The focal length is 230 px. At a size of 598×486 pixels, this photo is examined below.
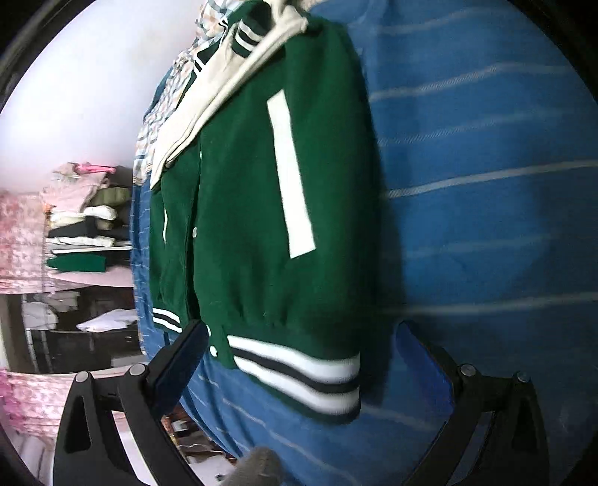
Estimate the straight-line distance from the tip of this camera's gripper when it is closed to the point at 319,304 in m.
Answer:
0.02

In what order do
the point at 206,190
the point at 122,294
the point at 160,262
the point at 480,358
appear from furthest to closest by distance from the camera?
the point at 122,294 → the point at 160,262 → the point at 206,190 → the point at 480,358

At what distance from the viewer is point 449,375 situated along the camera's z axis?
0.07 metres

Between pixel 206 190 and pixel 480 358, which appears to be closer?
pixel 480 358

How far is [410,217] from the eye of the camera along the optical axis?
13.5 centimetres

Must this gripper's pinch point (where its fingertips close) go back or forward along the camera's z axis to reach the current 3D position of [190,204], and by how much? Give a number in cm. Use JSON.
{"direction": "forward", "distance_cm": 18.7}

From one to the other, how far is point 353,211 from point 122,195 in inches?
79.27

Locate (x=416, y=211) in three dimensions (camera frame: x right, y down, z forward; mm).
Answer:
(73, -26, 132)

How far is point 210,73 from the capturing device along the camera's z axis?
0.28 m

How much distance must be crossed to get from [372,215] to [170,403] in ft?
0.50

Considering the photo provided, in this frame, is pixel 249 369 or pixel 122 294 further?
pixel 122 294

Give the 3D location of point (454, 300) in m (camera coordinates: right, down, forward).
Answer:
(0.093, 0.029, 0.116)

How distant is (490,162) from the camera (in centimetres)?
9.6

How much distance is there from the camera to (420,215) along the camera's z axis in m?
0.13

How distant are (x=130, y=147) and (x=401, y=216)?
2.02 m

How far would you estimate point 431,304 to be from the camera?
125 mm

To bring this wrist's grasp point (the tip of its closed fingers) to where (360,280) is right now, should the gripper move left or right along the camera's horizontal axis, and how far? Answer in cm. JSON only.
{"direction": "right", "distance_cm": 3.6}

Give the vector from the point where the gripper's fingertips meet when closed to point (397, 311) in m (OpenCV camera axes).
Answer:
(0.063, 0.004, 0.009)

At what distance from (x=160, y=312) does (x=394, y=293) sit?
1.502 ft

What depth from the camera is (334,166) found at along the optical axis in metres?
0.14

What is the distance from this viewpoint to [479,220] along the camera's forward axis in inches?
4.15

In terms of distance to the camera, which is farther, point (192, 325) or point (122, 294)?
point (122, 294)

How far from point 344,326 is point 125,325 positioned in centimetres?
206.2

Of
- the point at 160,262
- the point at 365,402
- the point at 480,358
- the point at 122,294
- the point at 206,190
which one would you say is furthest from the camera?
the point at 122,294

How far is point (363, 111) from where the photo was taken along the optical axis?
0.471 feet

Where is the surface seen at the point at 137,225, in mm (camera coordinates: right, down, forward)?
(-667, -112, 750)

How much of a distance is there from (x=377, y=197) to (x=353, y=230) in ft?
0.11
